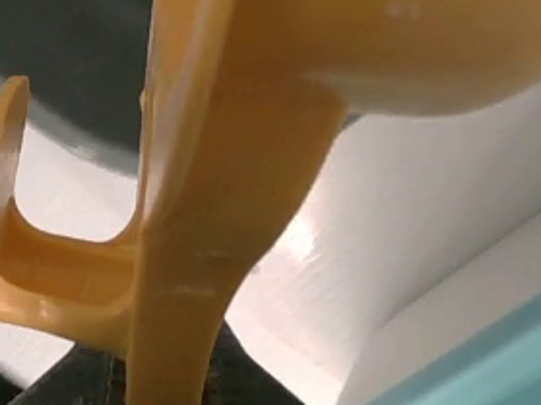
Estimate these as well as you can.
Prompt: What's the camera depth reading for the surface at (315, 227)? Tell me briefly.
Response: It's about 27.8 cm away.

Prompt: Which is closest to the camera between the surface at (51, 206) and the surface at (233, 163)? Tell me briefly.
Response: The surface at (233, 163) is the nearer one.

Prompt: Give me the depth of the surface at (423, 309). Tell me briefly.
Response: Its depth is about 26.4 cm.

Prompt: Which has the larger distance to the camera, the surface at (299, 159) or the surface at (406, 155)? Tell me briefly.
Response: The surface at (406, 155) is further away.

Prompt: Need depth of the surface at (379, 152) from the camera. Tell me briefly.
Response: Around 26.1 cm.

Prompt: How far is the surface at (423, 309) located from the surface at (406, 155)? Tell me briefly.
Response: They're about 5.2 cm apart.

